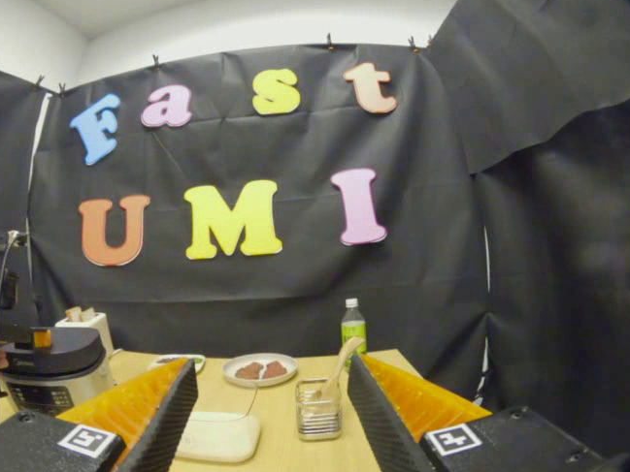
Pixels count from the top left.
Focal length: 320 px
the rice cooker seen at (54, 369) depth value: 31.2 cm
the spot at (37, 231) camera range: 82.8 cm
the rice cooker seen at (54, 369) / the spot at (363, 82) distance: 148.5 cm
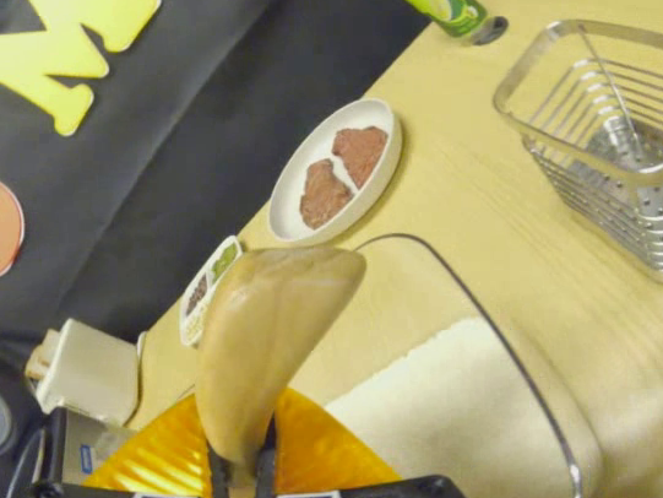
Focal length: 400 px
the small white box seen at (88, 372) depth value: 49.6 cm
the spot at (150, 88) camera range: 58.0 cm
the spot at (469, 447) / the small white box seen at (88, 372) distance: 55.8 cm
